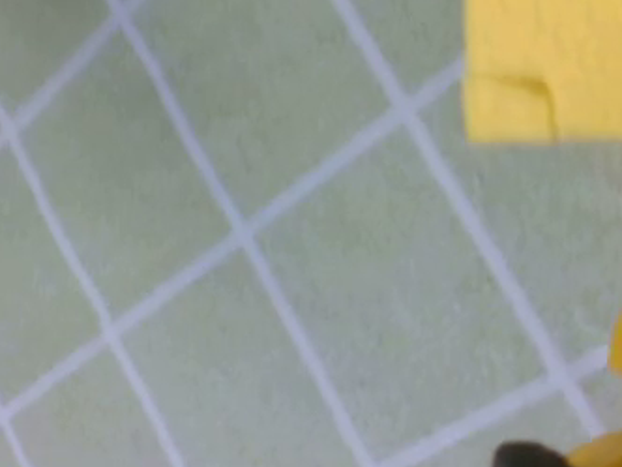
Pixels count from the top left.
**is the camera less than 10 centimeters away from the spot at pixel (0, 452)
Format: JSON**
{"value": false}

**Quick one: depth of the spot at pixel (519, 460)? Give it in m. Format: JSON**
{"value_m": 0.11}

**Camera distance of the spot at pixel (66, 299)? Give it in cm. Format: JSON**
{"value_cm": 23}

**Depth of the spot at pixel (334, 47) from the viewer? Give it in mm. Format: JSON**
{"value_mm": 187}

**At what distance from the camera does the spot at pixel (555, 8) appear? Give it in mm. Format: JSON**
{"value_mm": 131}

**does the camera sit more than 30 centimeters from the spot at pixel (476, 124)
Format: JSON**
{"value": false}

